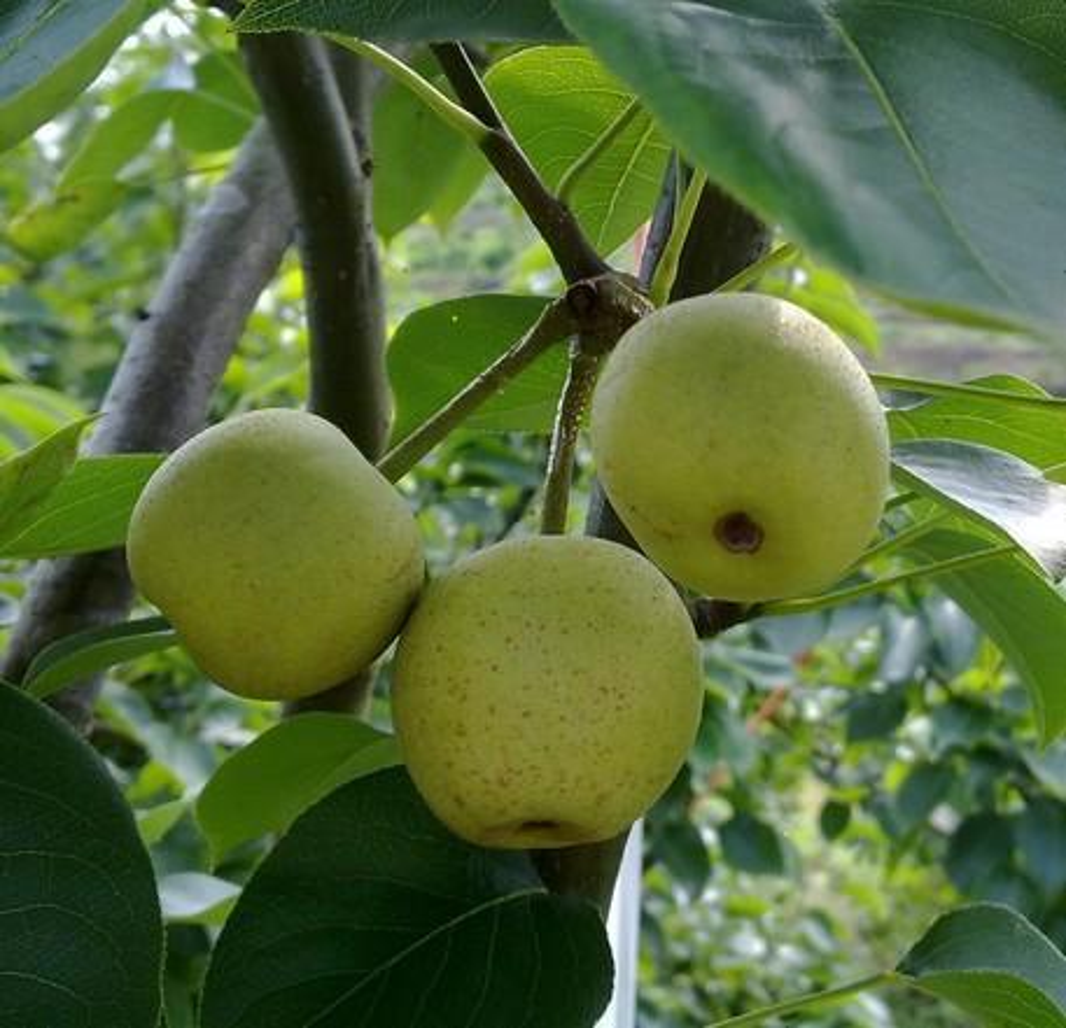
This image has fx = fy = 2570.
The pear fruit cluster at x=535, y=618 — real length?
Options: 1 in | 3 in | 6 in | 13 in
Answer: 6 in
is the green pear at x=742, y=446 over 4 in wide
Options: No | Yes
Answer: No
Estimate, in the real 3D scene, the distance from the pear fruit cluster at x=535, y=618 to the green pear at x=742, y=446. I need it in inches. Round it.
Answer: 3 in
